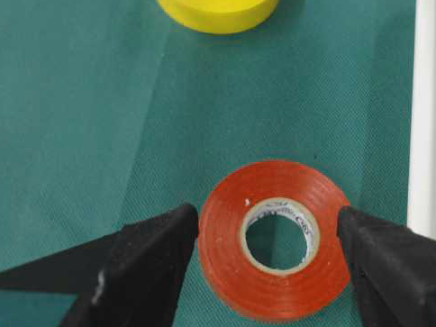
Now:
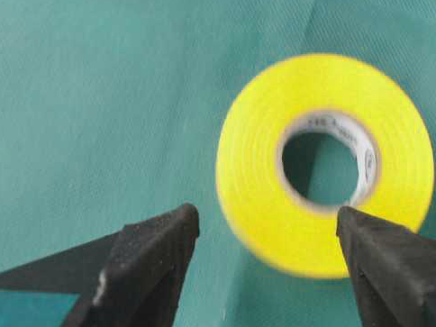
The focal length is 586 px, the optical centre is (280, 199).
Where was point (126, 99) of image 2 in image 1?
out of view
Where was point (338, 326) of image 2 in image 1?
[239, 61]
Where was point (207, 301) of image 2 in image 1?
[151, 50]
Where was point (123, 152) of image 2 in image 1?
out of view
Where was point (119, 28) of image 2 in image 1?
out of view
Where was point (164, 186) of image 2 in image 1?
out of view
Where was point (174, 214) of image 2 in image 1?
on the gripper
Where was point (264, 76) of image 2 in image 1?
out of view
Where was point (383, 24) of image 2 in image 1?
out of view
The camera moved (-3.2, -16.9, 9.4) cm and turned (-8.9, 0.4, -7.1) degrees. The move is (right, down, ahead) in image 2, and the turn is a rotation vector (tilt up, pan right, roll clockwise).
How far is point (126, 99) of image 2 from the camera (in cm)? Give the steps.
Same point in image 1: out of view, so can't triangulate
Estimated depth ≈ 20.9 cm
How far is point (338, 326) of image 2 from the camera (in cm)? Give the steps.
Same point in image 1: (239, 61)
Lens distortion: small
With the camera's turn undone = (239, 61) rotated by (8.9, -0.4, 7.1) degrees = (257, -44)
Shift in y = -44 - 326 = -370 px
Pixels from centre = -44 - 199 = -243 px
Depth = (focal length × move down - pixels from centre × move ahead) / shift = (586 × (-16.9) - (-243) × 9.4) / (-370) = (-9903.4 - (-2284.2)) / (-370) = -7619.2 / (-370) = 20.6 cm
